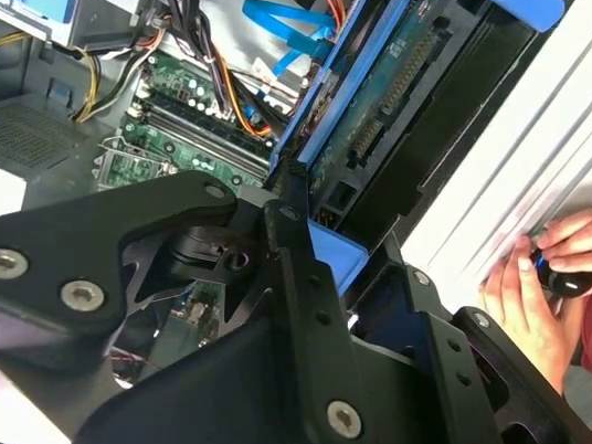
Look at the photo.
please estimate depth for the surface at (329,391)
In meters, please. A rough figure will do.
about 0.07 m
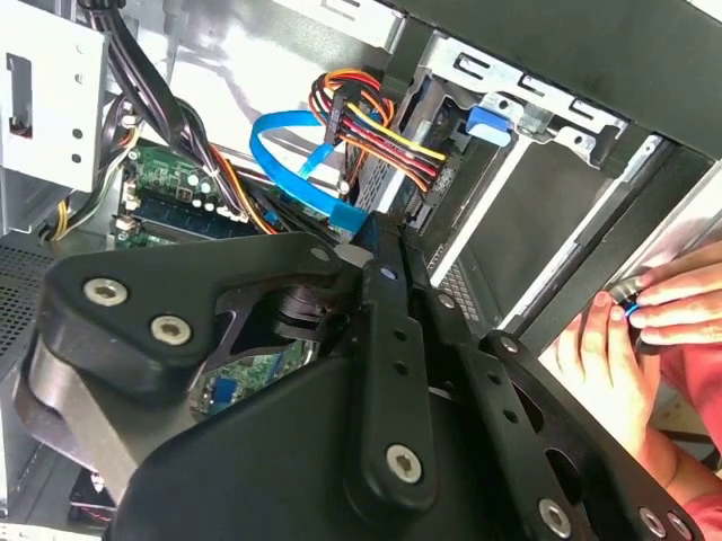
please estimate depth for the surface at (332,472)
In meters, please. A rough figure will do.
about 0.06 m
